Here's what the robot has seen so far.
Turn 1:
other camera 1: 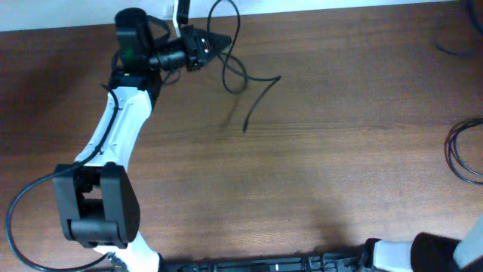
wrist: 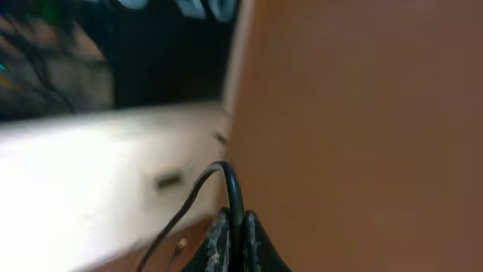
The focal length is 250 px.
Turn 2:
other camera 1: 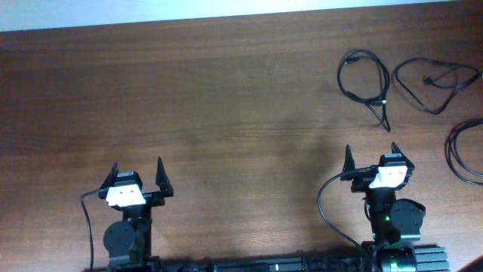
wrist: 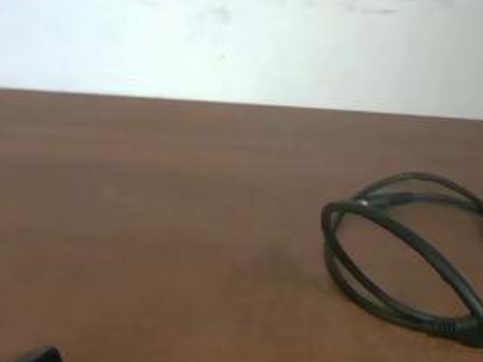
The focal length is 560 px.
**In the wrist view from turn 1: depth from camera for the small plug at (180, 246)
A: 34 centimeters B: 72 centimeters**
B

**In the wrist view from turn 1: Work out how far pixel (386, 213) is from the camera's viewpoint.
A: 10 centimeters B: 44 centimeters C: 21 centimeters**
B

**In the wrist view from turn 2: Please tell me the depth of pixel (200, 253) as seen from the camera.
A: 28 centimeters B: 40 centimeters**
B

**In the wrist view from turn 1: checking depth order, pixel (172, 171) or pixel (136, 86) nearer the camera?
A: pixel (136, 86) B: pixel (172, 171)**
A

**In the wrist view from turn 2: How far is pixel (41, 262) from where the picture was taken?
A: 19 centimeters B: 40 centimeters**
B

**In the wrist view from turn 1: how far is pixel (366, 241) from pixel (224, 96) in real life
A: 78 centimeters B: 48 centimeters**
B

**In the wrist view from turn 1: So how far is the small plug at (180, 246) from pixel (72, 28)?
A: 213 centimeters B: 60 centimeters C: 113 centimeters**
B

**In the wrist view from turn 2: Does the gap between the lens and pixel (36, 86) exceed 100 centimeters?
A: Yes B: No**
B

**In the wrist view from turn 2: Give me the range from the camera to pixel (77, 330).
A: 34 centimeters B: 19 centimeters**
A

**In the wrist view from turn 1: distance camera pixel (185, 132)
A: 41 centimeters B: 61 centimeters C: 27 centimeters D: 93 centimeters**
B

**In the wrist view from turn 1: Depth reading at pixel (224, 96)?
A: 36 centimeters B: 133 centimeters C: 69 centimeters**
C

